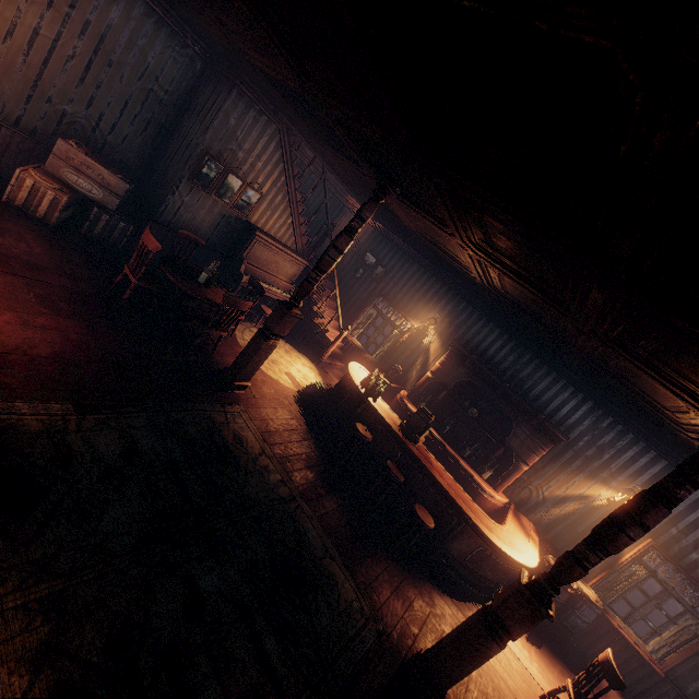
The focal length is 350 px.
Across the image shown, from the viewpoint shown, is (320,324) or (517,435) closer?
(517,435)

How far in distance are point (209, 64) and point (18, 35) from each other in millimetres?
2760

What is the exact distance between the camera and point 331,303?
10453 mm

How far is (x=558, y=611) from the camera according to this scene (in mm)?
6387

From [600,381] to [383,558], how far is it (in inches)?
183

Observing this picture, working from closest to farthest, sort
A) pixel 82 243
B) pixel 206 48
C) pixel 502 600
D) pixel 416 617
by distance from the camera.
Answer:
pixel 502 600 → pixel 416 617 → pixel 82 243 → pixel 206 48

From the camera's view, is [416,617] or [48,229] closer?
[416,617]

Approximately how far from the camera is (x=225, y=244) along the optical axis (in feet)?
26.7

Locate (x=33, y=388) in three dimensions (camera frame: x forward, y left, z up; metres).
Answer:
(3.37, 3.05, -0.37)

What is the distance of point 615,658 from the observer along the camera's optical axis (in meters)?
6.63

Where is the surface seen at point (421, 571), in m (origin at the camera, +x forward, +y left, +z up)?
(5.27, -1.08, -3.35)

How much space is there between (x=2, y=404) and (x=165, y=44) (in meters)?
6.66

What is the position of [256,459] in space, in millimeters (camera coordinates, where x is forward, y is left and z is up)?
(4676, 1249, -1468)

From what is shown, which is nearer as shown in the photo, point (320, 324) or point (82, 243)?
point (82, 243)

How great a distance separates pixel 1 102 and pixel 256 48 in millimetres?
4579

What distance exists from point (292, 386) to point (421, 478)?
10.1ft

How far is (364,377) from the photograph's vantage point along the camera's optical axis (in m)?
7.71

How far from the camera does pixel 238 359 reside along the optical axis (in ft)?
18.2

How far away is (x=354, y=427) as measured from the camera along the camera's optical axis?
6.22 meters

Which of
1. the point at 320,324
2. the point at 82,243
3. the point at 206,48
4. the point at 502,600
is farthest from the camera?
the point at 320,324

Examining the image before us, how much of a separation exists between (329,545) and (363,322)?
6826 millimetres

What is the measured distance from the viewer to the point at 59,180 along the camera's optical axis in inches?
235

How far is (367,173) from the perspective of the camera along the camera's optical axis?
5469mm
